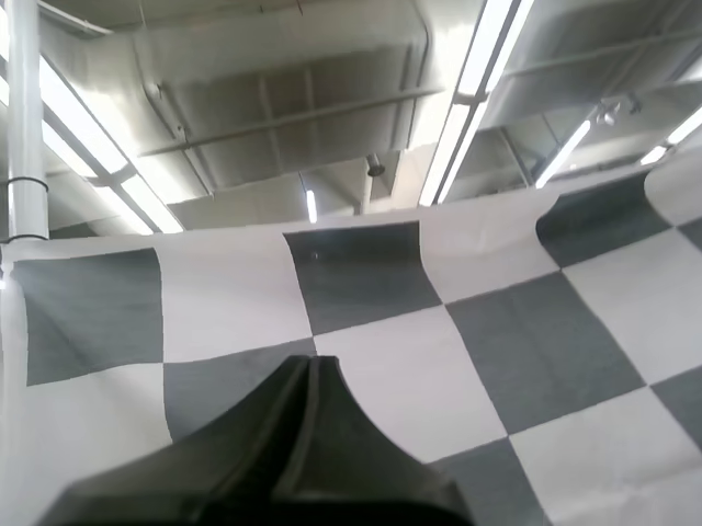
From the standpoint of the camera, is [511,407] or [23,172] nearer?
[511,407]

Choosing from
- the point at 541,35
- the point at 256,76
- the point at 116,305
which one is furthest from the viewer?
the point at 541,35

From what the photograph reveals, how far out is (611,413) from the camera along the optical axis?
1.341ft

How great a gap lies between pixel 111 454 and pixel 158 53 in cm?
199.3

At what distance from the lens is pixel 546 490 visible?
1.235ft

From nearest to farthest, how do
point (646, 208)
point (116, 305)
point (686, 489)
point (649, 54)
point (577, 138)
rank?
point (686, 489), point (116, 305), point (646, 208), point (649, 54), point (577, 138)

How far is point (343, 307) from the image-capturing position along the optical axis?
49.0cm

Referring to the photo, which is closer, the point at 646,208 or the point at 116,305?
the point at 116,305

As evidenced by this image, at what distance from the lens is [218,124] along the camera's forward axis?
86.86 inches

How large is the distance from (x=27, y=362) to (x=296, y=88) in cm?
195.7

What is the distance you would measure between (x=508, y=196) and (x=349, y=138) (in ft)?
7.207

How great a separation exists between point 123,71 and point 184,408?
1.957 metres

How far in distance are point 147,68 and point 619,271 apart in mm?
2055

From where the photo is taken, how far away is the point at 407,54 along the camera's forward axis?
83.40 inches

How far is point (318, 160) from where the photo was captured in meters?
2.731

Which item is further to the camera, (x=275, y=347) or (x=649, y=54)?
(x=649, y=54)

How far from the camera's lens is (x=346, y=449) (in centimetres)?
6.5

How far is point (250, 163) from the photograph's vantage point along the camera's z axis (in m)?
2.574

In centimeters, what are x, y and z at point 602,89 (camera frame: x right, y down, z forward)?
(168.0, -119.3, 290.9)

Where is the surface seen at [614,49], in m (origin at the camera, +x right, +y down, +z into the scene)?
(1.561, -1.298, 2.574)

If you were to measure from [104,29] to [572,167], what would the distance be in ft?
12.748

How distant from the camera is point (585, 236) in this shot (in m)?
0.532

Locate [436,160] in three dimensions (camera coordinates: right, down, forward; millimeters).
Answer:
(516, -681, 2855)
